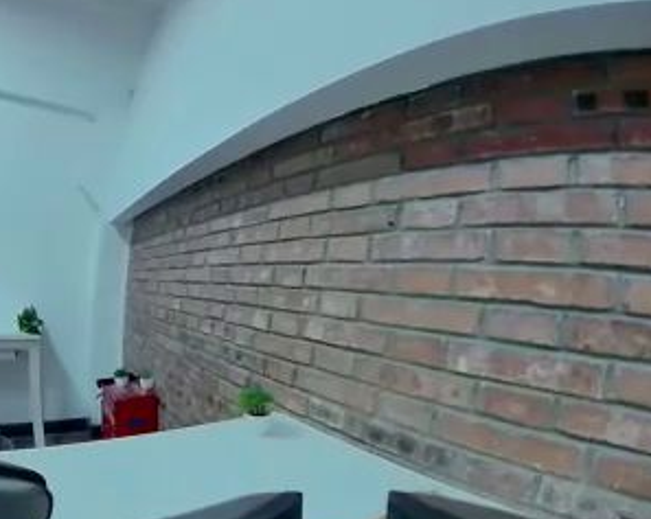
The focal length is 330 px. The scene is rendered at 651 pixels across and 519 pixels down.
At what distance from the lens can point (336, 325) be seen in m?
0.65

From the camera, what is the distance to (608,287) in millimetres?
341

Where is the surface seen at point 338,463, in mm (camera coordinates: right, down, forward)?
(20, 340, 483)

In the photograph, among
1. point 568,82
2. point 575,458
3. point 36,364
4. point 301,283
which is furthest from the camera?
point 36,364

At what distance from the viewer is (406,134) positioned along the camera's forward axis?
61.6 cm

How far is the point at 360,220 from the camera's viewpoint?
65.8 centimetres

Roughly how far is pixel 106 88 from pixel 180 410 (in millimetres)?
2130

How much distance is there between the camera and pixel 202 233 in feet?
3.84

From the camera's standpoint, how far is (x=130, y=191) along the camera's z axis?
1.54 meters

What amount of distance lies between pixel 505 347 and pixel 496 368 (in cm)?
3.4

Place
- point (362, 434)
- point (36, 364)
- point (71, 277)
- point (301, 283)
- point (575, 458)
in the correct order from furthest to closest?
1. point (71, 277)
2. point (36, 364)
3. point (301, 283)
4. point (362, 434)
5. point (575, 458)

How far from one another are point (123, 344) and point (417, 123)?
2028 mm

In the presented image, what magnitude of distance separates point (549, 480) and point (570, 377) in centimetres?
14.7

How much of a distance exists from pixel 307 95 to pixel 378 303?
1.371 ft

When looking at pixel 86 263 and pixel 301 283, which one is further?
pixel 86 263

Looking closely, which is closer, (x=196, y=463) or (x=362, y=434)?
(x=196, y=463)

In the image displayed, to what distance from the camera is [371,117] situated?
68.7cm

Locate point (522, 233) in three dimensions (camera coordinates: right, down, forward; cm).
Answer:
(28.1, -4.7, 43.6)

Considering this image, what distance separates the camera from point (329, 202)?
73.0cm

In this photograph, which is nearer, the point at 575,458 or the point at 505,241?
the point at 575,458

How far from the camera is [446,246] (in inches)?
20.45

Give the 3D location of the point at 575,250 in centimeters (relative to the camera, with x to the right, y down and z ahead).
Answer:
(33.2, -2.5, 38.0)

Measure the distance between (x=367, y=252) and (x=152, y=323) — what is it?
125.8 centimetres
